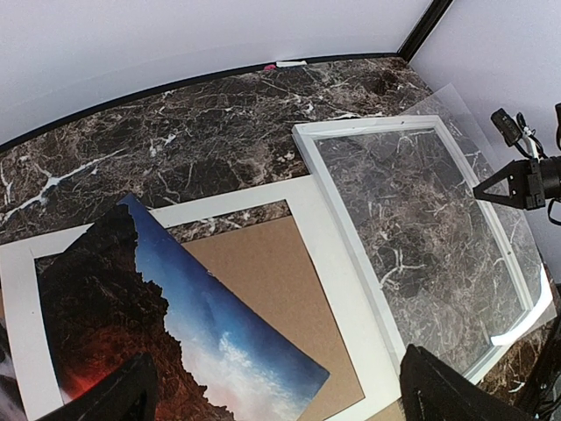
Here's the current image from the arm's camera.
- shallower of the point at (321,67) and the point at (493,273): The point at (493,273)
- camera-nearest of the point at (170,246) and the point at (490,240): The point at (170,246)
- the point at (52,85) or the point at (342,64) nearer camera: The point at (52,85)
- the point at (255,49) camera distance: 458 mm
